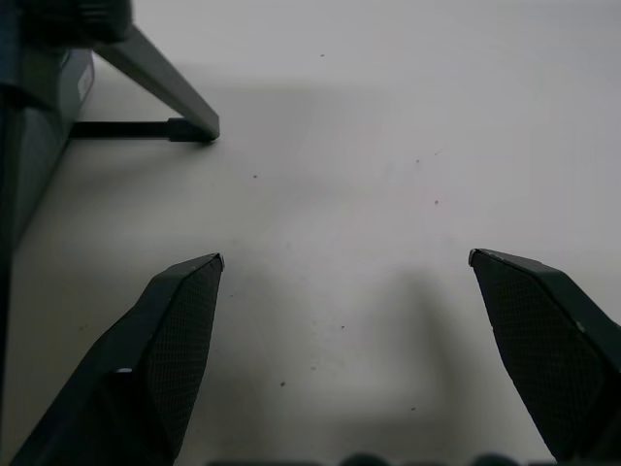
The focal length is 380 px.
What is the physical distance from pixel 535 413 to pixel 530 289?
2.4 centimetres

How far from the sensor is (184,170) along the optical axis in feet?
0.455

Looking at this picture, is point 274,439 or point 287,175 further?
point 287,175

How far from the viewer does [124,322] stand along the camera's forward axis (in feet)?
0.216

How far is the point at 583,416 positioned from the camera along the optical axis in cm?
6.2

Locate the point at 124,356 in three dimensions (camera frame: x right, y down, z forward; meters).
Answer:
(-0.028, 0.019, 0.059)

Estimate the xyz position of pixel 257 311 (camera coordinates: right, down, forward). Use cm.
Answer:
(-1.4, 2.3, 11.3)

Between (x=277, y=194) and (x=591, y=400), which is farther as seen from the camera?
(x=277, y=194)

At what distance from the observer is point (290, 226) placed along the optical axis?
129mm

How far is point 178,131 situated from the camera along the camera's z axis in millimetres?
144

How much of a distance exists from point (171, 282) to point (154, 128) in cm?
9.1

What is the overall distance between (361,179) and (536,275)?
7.6cm

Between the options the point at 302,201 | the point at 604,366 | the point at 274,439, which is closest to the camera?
the point at 604,366

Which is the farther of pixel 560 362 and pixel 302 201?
pixel 302 201

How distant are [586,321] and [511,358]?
22 millimetres

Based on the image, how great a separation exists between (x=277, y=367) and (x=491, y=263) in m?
0.062

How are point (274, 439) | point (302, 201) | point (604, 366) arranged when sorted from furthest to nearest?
point (302, 201)
point (274, 439)
point (604, 366)

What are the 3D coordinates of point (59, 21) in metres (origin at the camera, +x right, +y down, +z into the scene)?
(-0.044, -0.038, 0.068)

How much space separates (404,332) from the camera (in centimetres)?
11.2

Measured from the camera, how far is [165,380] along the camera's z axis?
0.215ft

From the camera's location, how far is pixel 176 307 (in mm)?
71

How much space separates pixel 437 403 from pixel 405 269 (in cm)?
4.0

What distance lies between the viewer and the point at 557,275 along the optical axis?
0.076 meters
